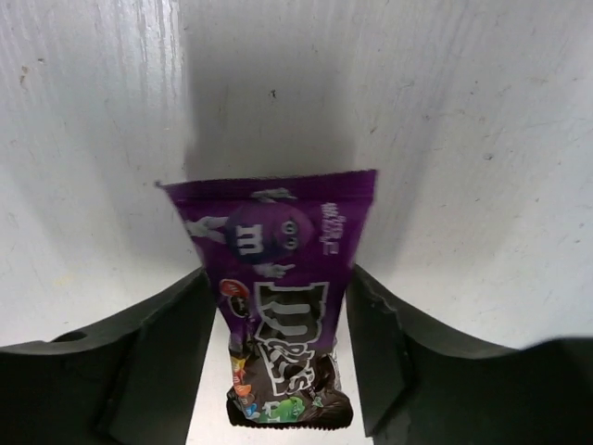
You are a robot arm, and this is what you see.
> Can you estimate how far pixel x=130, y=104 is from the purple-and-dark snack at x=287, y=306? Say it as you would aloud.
eight centimetres
